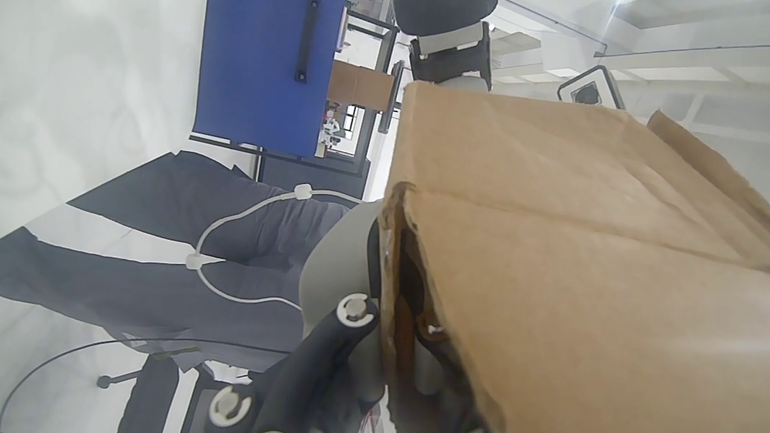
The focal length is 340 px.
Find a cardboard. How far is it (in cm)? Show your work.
Location: (354, 86)
Opposite edges: (357, 105), (364, 68)
Size in the image = √((364 - 357)² + (105 - 68)²) = 38 px
True size ≈ 8.0 cm
Depth = focal length × true size / size in the image = 340 × 8.0 / 38 = 71.6 cm
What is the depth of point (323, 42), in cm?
60.6
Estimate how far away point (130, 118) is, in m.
0.339
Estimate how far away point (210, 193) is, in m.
0.774
